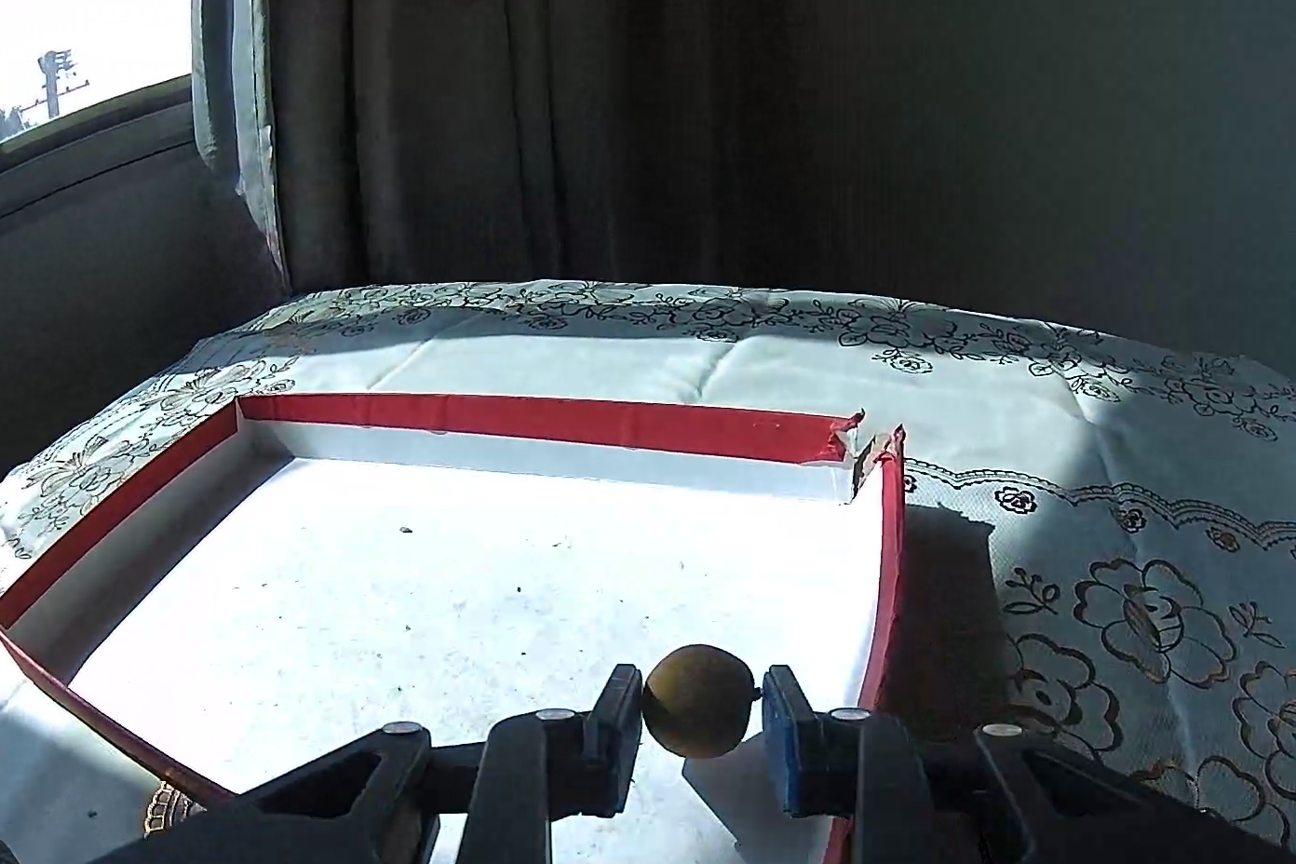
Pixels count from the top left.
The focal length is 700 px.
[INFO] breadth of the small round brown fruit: 21mm
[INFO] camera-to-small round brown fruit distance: 127mm
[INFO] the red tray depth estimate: 276mm
